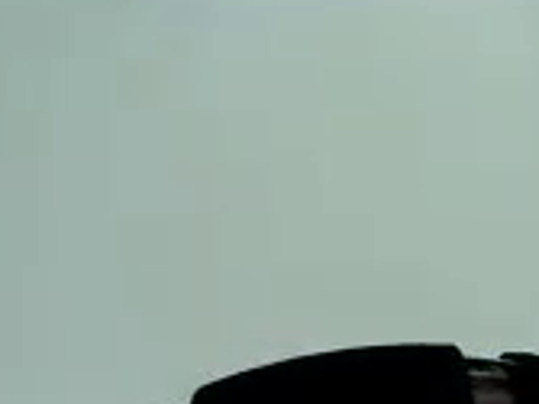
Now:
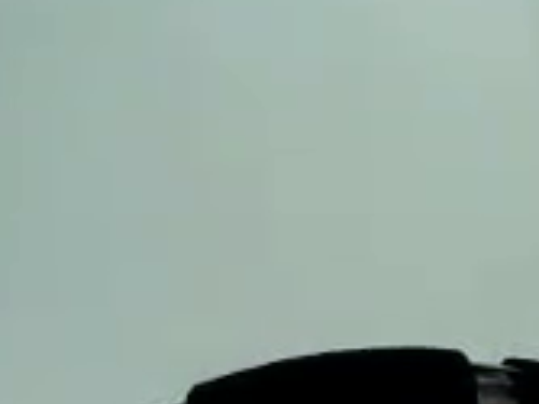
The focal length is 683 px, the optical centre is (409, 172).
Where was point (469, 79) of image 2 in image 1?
[477, 86]
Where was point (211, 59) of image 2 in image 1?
[221, 77]
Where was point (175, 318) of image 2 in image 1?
[188, 327]
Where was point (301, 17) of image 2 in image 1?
[310, 33]
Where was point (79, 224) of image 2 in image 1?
[94, 240]
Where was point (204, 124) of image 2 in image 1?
[216, 140]
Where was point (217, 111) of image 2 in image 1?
[228, 127]
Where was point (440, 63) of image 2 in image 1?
[448, 72]
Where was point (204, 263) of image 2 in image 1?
[217, 274]
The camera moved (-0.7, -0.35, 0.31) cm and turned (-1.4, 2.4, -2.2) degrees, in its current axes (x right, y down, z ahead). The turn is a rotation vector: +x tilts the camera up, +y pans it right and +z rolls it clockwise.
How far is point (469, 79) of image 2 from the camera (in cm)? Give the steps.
Same point in image 1: (477, 86)
Lens distortion: small
Without the rotation = (477, 86) rotated by (1.4, -2.4, 2.2) degrees = (452, 71)
Disparity in x = 452 - 469 = -17 px
Pixels from centre = 452 - 409 = 43 px
Depth = (focal length * move right - pixels from centre * move ahead) / disparity = (683 * (-0.7) - 43 * 0.31) / (-17) = (-478.1 - 13.33) / (-17) = -491.43 / (-17) = 28.9 cm
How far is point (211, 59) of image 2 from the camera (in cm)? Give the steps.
Same point in image 1: (221, 77)
Lens distortion: too large to triangulate
Estimated depth: about 26.8 cm
